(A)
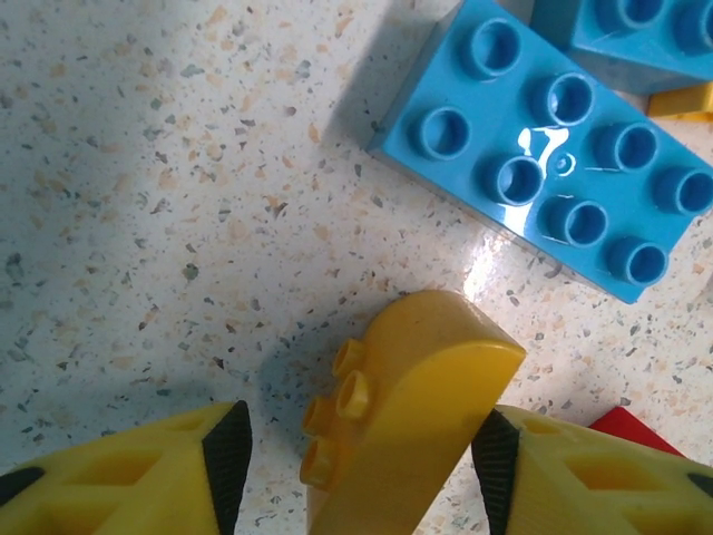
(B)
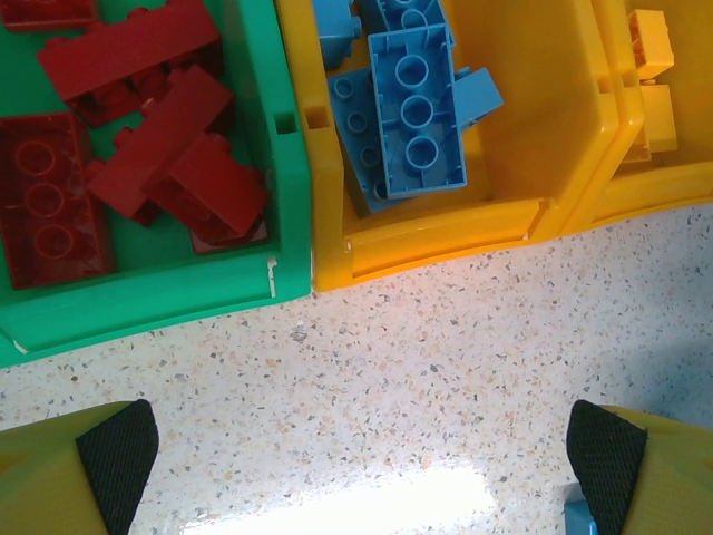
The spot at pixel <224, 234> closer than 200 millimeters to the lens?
yes

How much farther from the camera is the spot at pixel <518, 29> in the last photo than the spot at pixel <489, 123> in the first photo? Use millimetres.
112

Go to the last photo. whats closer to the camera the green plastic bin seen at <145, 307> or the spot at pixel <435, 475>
green plastic bin seen at <145, 307>

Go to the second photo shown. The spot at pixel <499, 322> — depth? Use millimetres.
236

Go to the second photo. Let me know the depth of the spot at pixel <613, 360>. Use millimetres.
254

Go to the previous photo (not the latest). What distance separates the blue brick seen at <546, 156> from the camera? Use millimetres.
81

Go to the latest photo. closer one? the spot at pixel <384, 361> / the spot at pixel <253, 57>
spot at pixel <253, 57>

